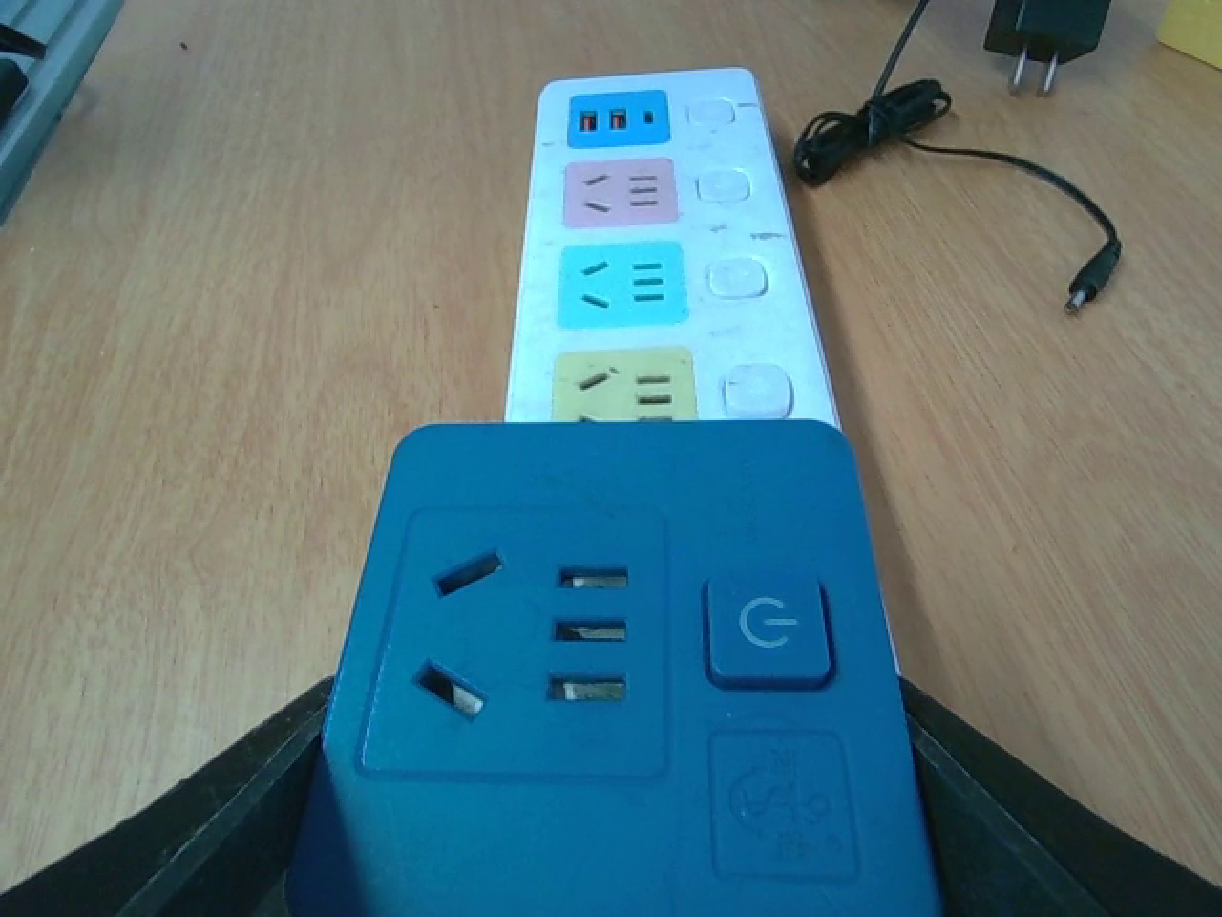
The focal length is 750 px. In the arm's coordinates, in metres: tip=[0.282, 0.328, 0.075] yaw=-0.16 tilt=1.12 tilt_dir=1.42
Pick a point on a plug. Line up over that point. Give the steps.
Plug: at (1051, 33)
Going straight down, the gripper lands at: (610, 719)
Error right in the picture ≈ 0.165 m
Error up in the picture ≈ 0.268 m
Picture right, in the arm's axes = (cos(yaw), sin(yaw)) = (cos(-0.16), sin(-0.16)) = (0.987, -0.159)
Picture up, in the arm's axes = (-sin(yaw), cos(yaw)) = (0.159, 0.987)
Move = error right · picture right + error up · picture up = 0.165 · (0.987, -0.159) + 0.268 · (0.159, 0.987) = (0.205, 0.238) m
Target = tip + move = (0.282, 0.328) + (0.205, 0.238) = (0.487, 0.566) m
Distance to move = √(0.205² + 0.238²) = 0.314 m
Lined up to begin with (within 0.02 m)? 0.314 ≥ 0.02, so no
